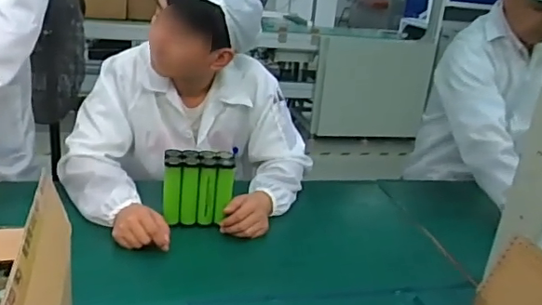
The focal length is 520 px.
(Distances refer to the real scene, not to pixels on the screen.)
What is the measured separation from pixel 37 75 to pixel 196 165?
1.08 metres

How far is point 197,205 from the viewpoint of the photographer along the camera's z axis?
104.7cm

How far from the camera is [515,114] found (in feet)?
4.99

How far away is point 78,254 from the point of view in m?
0.99

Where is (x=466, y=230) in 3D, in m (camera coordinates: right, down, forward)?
(0.386, 0.154, 1.027)

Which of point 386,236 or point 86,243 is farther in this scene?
point 386,236

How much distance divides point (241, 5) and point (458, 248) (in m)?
0.64

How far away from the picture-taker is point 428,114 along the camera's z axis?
1556 millimetres

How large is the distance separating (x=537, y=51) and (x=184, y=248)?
1.08 metres

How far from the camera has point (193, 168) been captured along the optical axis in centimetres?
100.1

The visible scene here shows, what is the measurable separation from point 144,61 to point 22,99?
27.9 centimetres

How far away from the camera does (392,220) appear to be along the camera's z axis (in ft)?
4.28

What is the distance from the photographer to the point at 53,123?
1849 millimetres

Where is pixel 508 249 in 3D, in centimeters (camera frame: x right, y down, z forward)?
(29.1, 11.9, 63.5)

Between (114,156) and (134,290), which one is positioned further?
(114,156)

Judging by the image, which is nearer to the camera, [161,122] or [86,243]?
[86,243]

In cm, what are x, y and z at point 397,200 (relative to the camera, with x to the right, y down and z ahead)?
(33.1, 12.6, 136.2)

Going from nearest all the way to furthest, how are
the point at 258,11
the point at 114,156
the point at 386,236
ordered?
the point at 258,11 → the point at 114,156 → the point at 386,236

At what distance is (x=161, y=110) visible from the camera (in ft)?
3.98

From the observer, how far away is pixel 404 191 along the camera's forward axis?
1.44m

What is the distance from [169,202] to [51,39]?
1040 millimetres

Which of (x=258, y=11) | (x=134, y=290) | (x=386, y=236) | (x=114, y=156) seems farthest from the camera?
(x=386, y=236)

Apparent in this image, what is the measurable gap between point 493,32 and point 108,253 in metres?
1.08
